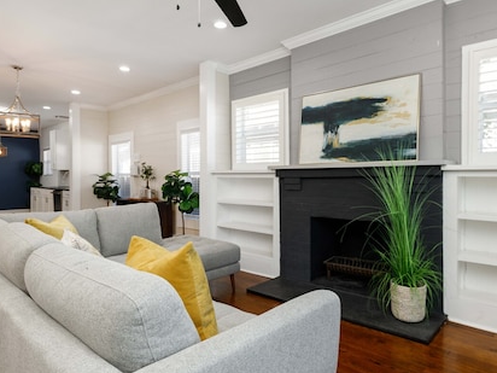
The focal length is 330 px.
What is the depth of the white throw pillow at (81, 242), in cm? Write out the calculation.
Endpoints: (60, 239), (101, 254)
Actual span ≈ 27.2 cm
Span in pixels = √((101 - 60)² + (254 - 239)²) = 44 px
Depth = focal length · actual span / span in pixels = 330 · 27.2 / 44 = 204.0 cm
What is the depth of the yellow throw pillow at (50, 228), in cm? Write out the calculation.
Endpoints: (24, 221), (77, 235)
Actual span ≈ 37.2 cm
Span in pixels = √((77 - 24)² + (235 - 221)²) = 55 px
Depth = focal length · actual span / span in pixels = 330 · 37.2 / 55 = 223.2 cm
